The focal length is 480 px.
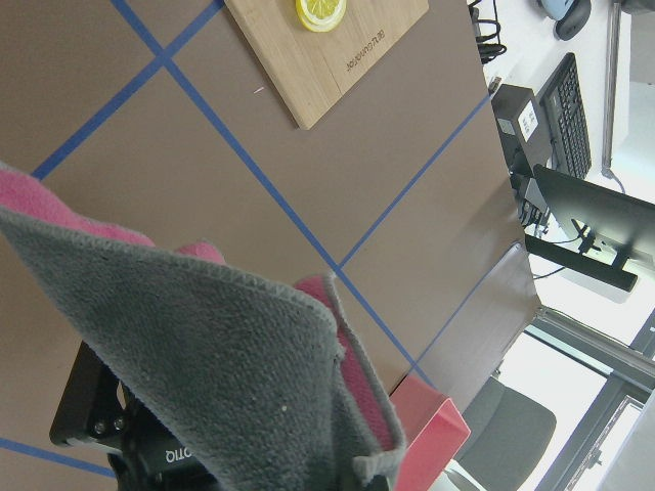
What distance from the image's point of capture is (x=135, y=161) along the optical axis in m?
0.469

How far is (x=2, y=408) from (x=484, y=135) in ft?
2.607

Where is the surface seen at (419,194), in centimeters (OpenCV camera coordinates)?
(15.1, -8.8, 78.8)

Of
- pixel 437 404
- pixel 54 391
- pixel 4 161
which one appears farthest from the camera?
pixel 437 404

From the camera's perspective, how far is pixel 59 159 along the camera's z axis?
42.4 cm

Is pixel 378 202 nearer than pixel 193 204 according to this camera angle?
No

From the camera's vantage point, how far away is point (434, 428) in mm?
1139

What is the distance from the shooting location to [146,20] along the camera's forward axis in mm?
426

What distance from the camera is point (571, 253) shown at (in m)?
1.091

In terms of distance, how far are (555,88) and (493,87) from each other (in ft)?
0.739

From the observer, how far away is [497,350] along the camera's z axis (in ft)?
4.219

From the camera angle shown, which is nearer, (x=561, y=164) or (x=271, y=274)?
(x=271, y=274)

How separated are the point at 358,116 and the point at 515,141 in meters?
0.527

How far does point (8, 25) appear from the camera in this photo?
0.364 metres

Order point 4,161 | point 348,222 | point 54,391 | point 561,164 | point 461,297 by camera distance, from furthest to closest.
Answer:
1. point 561,164
2. point 461,297
3. point 348,222
4. point 54,391
5. point 4,161

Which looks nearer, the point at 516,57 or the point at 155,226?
the point at 155,226

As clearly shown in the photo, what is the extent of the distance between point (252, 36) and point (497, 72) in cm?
65.3

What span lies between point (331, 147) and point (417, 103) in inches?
6.53

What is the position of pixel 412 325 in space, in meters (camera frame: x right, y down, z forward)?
(0.168, 0.153, 0.942)

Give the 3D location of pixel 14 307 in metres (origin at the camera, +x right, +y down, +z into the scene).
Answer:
(-0.296, 0.056, 0.448)

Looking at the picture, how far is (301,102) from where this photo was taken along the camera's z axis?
0.550m

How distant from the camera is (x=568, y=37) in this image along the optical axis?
1.059 metres

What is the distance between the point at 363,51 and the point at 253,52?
0.147m
